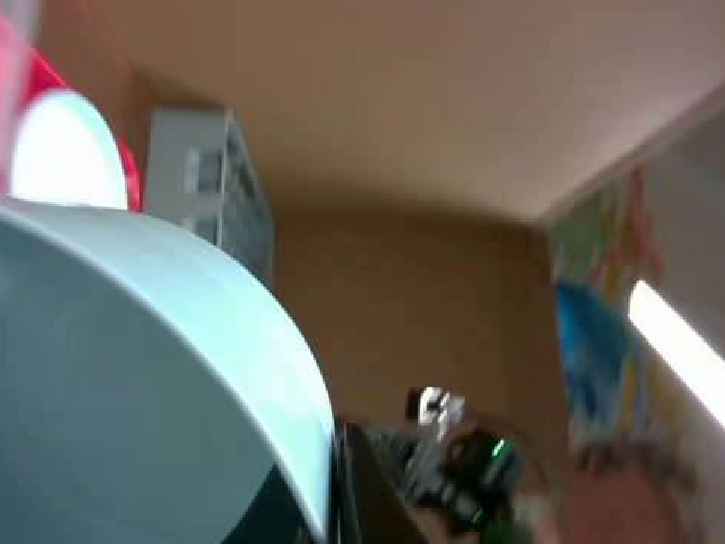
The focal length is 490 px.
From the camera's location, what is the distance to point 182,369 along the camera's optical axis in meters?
0.135

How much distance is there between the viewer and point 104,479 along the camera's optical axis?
0.430ft

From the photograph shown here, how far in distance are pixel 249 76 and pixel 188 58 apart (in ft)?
0.246

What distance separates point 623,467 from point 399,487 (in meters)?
2.171

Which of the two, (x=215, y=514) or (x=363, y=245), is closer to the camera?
(x=215, y=514)

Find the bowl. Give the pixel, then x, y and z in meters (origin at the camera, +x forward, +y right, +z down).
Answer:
[76,363], at (0.130, -0.079, 0.025)

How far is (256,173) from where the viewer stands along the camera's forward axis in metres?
0.851

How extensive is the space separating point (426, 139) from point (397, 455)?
1.510ft

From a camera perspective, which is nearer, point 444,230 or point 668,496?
point 444,230

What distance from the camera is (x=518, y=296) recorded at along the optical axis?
3.748 ft

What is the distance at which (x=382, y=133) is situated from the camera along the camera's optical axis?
2.407ft

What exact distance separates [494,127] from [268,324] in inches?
27.90

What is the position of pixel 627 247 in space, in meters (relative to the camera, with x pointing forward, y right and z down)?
(2.440, 1.278, -0.120)

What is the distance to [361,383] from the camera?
1071 mm

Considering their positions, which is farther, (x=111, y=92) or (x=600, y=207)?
(x=600, y=207)

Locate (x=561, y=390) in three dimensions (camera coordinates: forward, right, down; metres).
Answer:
(1.103, 0.435, 0.261)

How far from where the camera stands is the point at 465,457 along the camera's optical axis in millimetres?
619

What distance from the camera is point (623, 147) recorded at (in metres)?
0.793
